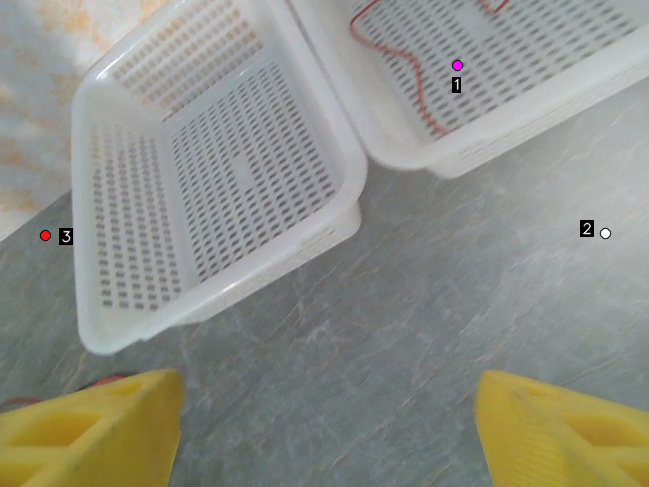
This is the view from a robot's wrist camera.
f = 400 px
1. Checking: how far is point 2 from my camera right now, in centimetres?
approximately 27.0 cm
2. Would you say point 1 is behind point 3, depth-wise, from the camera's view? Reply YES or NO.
NO
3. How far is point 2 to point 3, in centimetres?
approximately 68.6 cm
